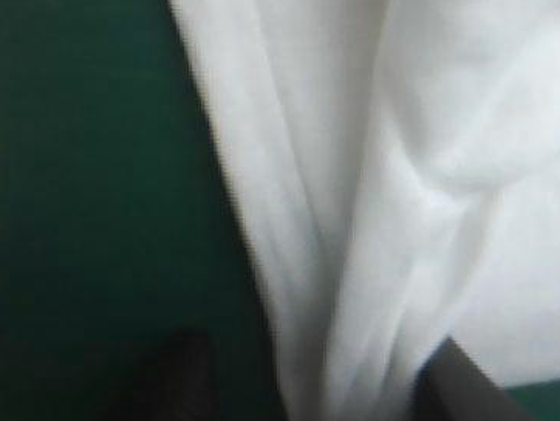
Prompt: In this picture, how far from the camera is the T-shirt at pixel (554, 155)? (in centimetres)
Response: 11.3

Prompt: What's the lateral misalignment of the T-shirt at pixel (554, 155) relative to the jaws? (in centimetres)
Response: right: 3.6

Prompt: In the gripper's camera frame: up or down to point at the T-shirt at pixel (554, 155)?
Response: up

